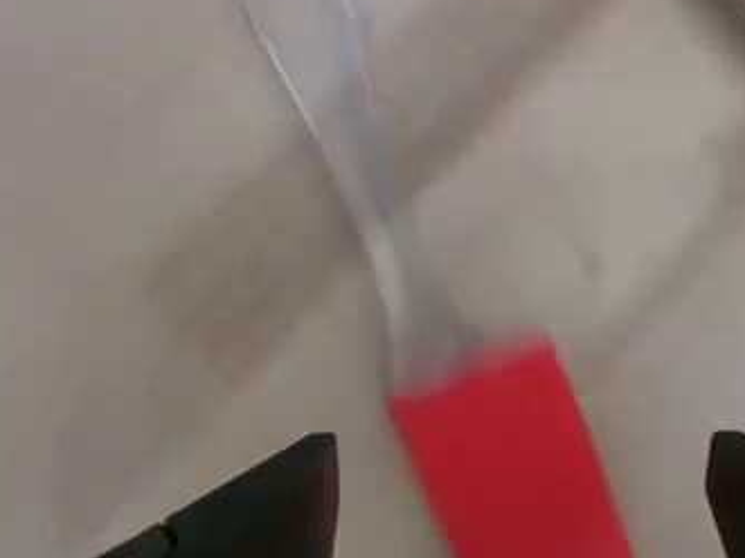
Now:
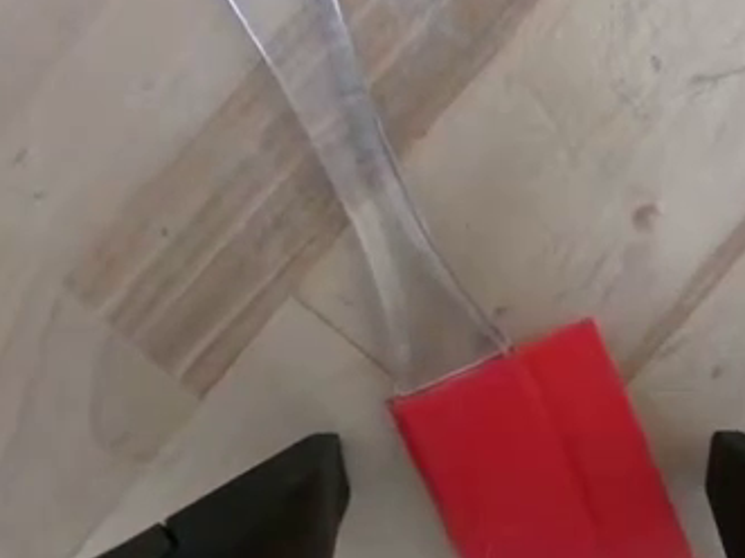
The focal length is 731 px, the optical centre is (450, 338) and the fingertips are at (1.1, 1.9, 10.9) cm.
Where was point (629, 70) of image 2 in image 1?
[580, 158]
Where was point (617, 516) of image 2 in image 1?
[568, 489]
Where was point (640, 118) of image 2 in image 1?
[588, 193]
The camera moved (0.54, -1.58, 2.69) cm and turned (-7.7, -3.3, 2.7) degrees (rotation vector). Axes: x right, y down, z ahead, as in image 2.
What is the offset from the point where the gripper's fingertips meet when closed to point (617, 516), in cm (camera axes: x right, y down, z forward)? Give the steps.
Match in image 1: (568, 489)
Lens distortion: small
With the camera's turn undone = (568, 489) rotated by (7.7, 3.3, -2.7) degrees = (614, 383)
Disparity in y = 383 − 516 = -133 px
Pixels from centre = 383 − 338 = 45 px
Depth = (focal length × move down − pixels from centre × move ahead) ÷ disparity = (731 × (-1.58) − 45 × 2.69) ÷ (-133) = (-1154.98 − 121.05) ÷ (-133) = -1276.03 ÷ (-133) = 9.6 cm
Right of the camera = (x − centre x) × depth ÷ focal length = (617 − 450) × 9.6 ÷ 731 = 2.2 cm
Down from the camera = (y − centre y) × depth ÷ focal length = (516 − 338) × 9.6 ÷ 731 = 2.3 cm
From the fingertips = (right, down, depth) − fingertips = (2.2, 2.3, 9.6) − (1.1, 1.9, 10.9) = (1.1, 0.4, -1.3) cm
Between the fingers? yes
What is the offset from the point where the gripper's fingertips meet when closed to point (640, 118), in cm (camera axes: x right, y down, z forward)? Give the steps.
Match in image 1: (588, 193)
Lens distortion: small
With the camera's turn undone = (588, 193) rotated by (7.7, 3.3, -2.7) degrees = (629, 77)
Disparity in y = 77 − 118 = -41 px
Pixels from centre = 77 − 338 = -261 px
Depth = (focal length × move down − pixels from centre × move ahead) ÷ disparity = (731 × (-1.58) − (-261) × 2.69) ÷ (-41) = (-1154.98 − (-702.09)) ÷ (-41) = -452.89 ÷ (-41) = 11.0 cm
Right of the camera = (x − centre x) × depth ÷ focal length = (640 − 450) × 11.0 ÷ 731 = 2.9 cm
Down from the camera = (y − centre y) × depth ÷ focal length = (118 − 338) × 11.0 ÷ 731 = -3.3 cm
From the fingertips = (right, down, depth) − fingertips = (2.9, -3.3, 11.0) − (1.1, 1.9, 10.9) = (1.8, -5.2, 0.1) cm
Between the fingers? no
